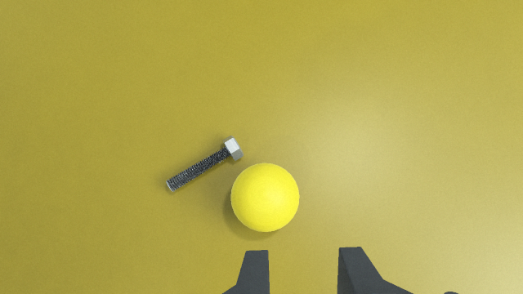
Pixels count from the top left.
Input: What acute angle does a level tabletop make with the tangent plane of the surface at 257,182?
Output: about 22°
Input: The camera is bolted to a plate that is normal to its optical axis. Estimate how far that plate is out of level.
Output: about 13°
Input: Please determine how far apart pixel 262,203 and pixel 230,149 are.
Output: about 2 inches
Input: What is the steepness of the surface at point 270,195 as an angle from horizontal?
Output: about 9°
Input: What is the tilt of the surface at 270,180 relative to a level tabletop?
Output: about 25°
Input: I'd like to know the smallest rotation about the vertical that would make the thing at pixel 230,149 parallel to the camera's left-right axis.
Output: about 32°
